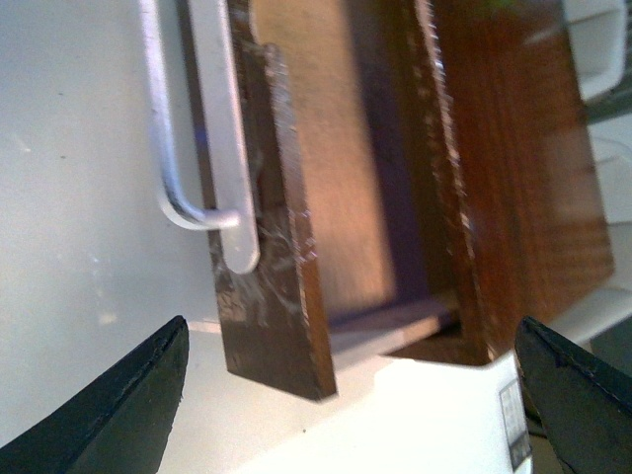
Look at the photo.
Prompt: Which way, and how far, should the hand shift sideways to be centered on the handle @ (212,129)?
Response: left 54 millimetres

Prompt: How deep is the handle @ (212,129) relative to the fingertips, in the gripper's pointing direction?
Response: 101 millimetres

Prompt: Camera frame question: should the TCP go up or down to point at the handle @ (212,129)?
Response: up

